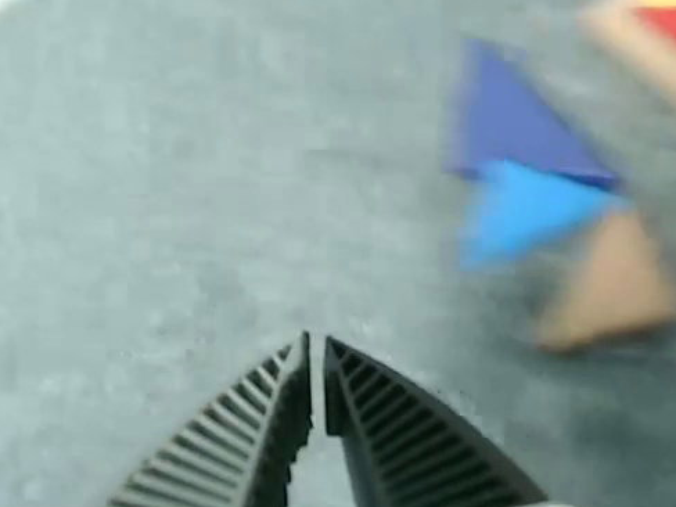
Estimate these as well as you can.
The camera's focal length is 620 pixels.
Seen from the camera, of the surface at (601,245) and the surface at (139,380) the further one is the surface at (139,380).
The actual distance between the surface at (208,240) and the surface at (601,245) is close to 12.8 cm.
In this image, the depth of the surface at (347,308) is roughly 18.9 cm.
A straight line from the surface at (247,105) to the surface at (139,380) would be 10.3 cm long.
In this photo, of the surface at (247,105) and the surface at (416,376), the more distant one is the surface at (247,105).
